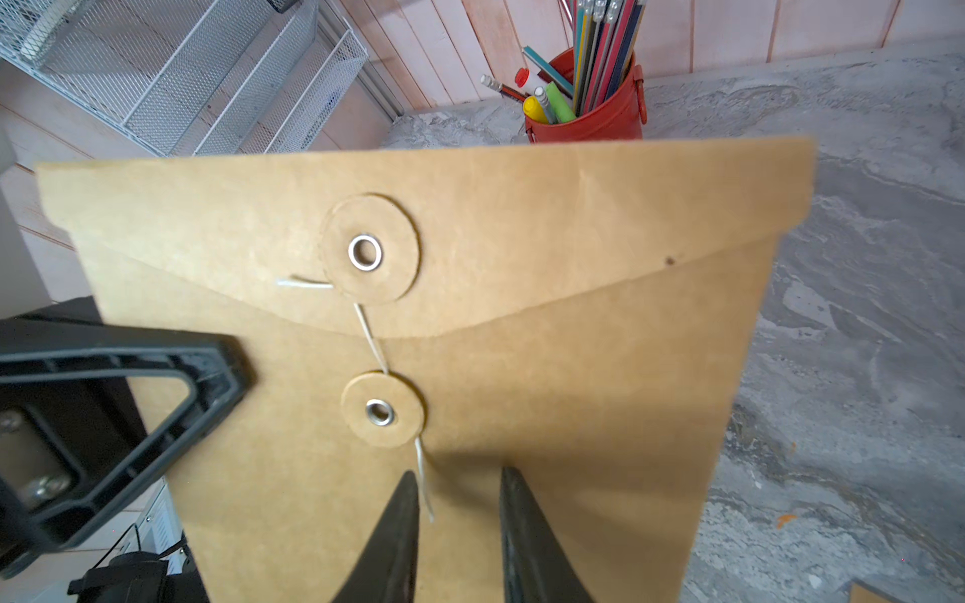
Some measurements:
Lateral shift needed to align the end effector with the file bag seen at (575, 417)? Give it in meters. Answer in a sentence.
With respect to the gripper tips, the lateral displacement of the file bag seen at (575, 417) is 0.027 m right.
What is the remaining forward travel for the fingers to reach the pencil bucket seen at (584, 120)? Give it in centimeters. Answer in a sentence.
The along-axis distance from the fingertips to the pencil bucket seen at (584, 120) works out to 24.8 cm.
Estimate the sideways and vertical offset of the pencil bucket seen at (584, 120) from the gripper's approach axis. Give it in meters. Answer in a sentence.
To line the gripper up with the pencil bucket seen at (584, 120) in its own frame, it should move 0.098 m right and 0.086 m up.
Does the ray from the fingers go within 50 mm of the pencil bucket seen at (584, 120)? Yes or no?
no
